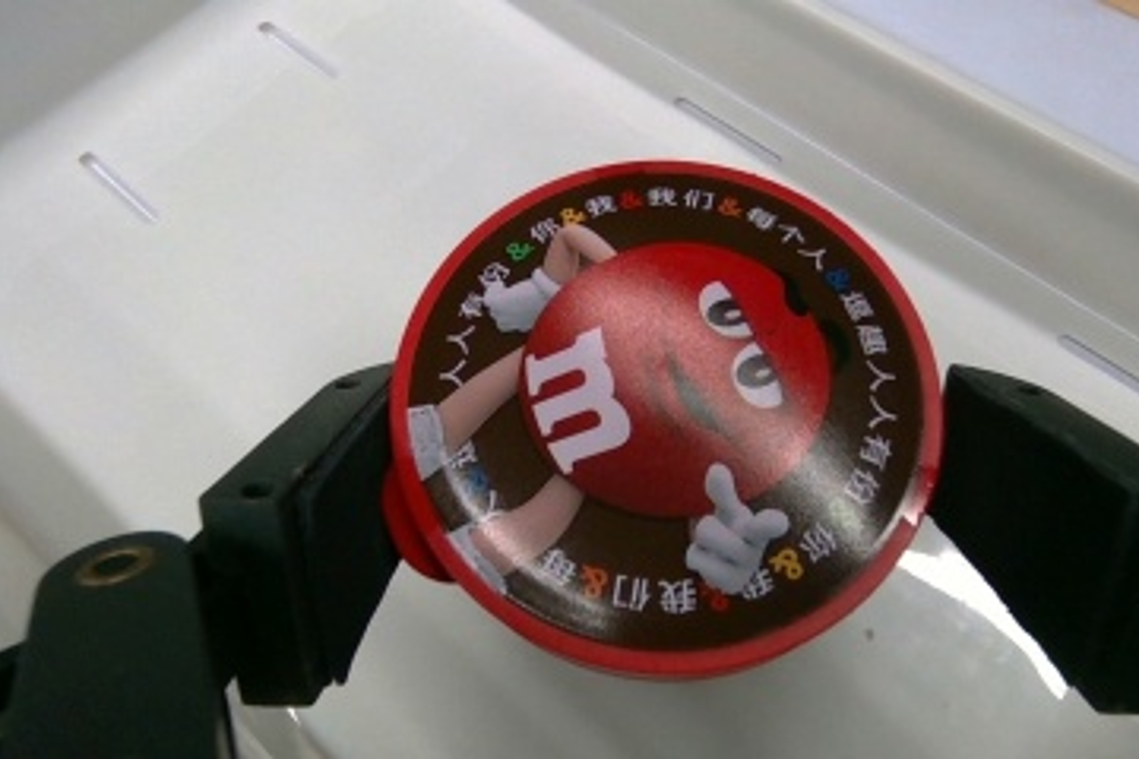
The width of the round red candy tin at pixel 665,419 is 67 millimeters.
